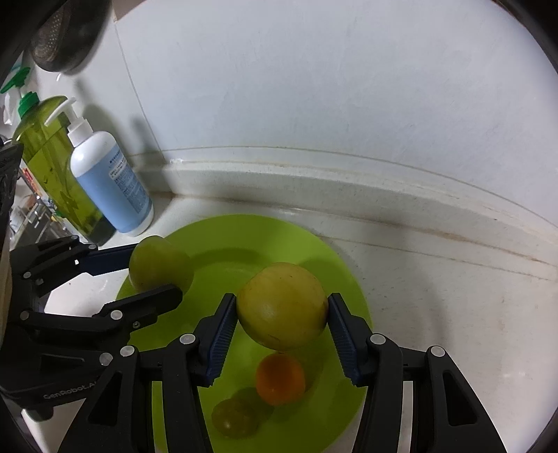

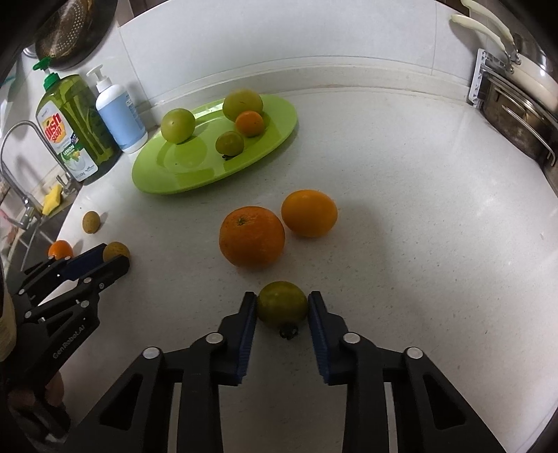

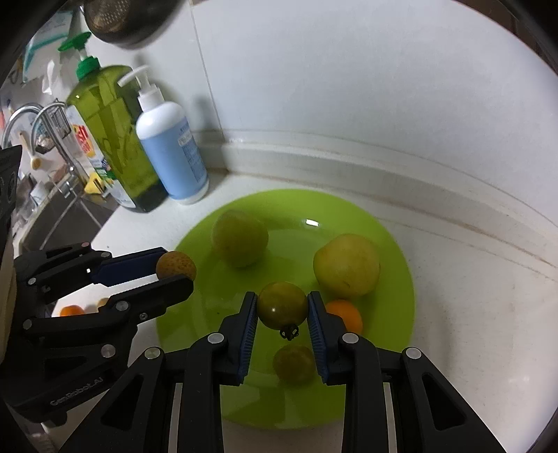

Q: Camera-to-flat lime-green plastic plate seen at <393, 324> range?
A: About 0.14 m from the camera.
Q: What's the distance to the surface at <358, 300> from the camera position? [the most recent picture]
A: 0.16 m from the camera.
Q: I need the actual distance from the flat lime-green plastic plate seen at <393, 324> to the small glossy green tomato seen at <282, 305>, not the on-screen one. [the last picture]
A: 0.09 m or so.
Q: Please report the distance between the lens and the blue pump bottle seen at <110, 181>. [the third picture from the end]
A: Looks like 0.16 m.
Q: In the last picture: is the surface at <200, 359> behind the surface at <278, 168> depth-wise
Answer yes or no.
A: no
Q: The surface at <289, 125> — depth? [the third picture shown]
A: 0.22 m or so.
